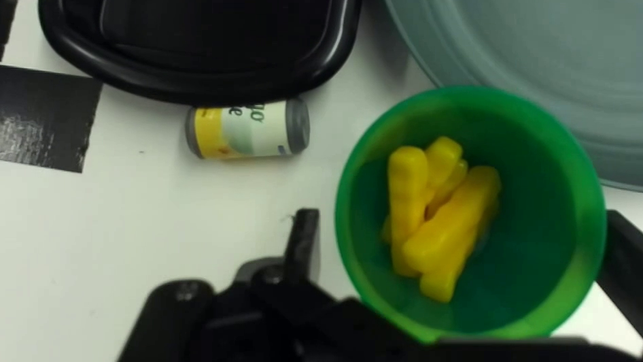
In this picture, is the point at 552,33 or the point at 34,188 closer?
the point at 552,33

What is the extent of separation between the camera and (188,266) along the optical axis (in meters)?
0.251

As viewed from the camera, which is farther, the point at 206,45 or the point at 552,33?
the point at 206,45

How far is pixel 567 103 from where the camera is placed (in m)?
0.231

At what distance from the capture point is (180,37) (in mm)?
257

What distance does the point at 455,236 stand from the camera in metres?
0.173

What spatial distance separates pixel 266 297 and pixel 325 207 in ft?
0.446

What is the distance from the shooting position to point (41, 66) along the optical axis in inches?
10.61

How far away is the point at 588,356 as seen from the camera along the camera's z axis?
0.090 meters

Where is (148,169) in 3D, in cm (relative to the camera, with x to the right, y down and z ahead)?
(-8.7, -0.6, 25.7)

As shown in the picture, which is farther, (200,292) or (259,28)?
(259,28)

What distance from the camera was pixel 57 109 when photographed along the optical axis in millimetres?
266

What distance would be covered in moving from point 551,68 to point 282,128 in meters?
0.133

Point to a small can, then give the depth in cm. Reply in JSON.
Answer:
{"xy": [247, 130], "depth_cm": 22.7}

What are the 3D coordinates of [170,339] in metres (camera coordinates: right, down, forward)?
(-0.028, 0.030, 0.097)

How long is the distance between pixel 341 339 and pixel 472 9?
0.201 m

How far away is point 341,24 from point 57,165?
0.162 m

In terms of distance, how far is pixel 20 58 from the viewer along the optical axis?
10.68 inches
